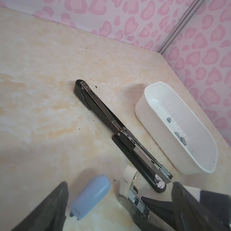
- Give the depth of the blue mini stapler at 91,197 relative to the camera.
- 17.6 centimeters
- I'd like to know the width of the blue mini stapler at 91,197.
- 2.6 centimeters
